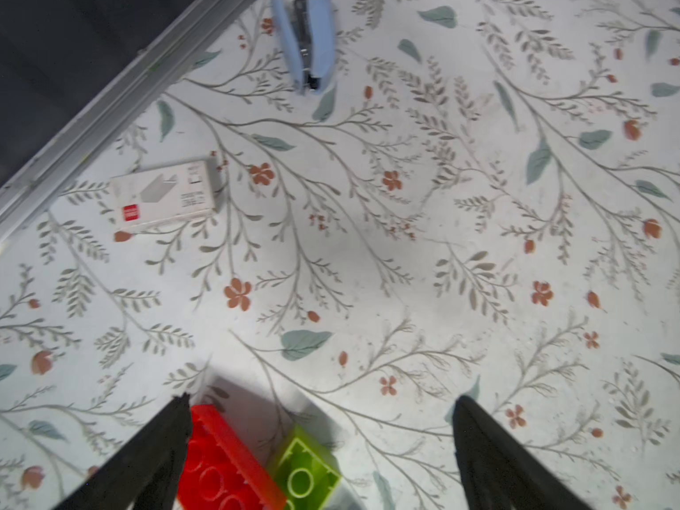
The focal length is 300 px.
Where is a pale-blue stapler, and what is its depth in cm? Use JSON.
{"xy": [308, 32], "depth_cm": 19.3}
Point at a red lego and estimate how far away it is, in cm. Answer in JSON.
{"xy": [226, 481], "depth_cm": 14.6}
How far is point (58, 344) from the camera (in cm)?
17.4
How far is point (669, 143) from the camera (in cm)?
23.5
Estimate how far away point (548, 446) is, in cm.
19.2
